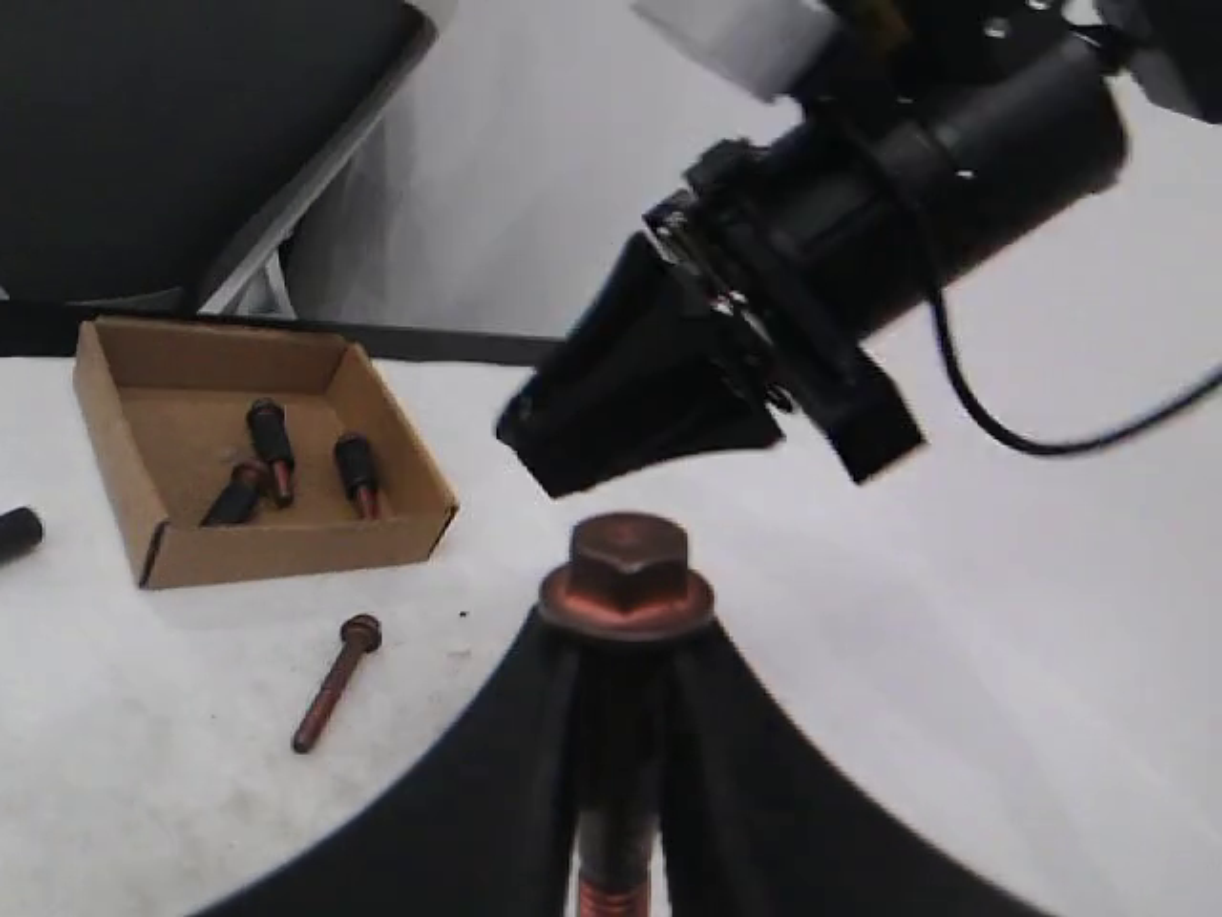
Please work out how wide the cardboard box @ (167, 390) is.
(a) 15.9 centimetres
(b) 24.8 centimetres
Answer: (a)
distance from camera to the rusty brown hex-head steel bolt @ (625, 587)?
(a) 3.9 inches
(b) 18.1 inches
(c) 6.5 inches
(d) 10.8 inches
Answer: (a)
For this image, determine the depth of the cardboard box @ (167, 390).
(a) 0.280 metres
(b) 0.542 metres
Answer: (b)
